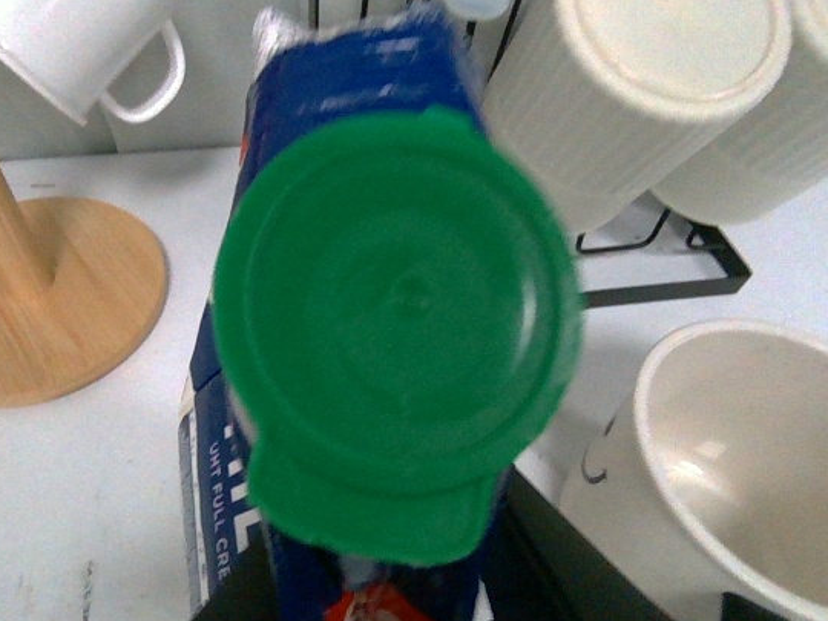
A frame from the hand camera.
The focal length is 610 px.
Someone ordered these by distance from the lens, farthest first: the green cap @ (396,298), then the cup. Is that wrong or correct?
Wrong.
If someone at the camera is told to take the leftmost of the two, which do they pick, the green cap @ (396,298) or the cup?
The green cap.
If a person has spotted the green cap @ (396,298), is looking rightward in the picture the right advice for finding the cup?
Yes.
If the photo were read like a map with north at the top, which of the green cap @ (396,298) or the cup would be further south?
The cup.
